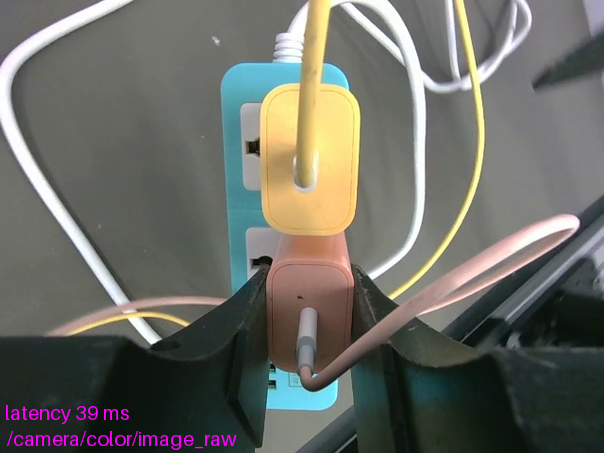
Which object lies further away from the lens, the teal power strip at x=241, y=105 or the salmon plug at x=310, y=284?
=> teal power strip
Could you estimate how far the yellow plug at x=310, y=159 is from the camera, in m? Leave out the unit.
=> 0.099
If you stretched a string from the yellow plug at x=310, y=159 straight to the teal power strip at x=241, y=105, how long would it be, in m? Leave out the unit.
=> 0.055
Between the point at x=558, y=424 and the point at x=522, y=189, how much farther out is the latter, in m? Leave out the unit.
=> 0.392
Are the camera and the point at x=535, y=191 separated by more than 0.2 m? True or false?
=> True.
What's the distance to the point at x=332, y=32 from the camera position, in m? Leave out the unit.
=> 0.303
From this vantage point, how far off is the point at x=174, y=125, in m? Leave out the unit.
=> 0.243
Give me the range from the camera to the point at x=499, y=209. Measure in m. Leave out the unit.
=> 0.401
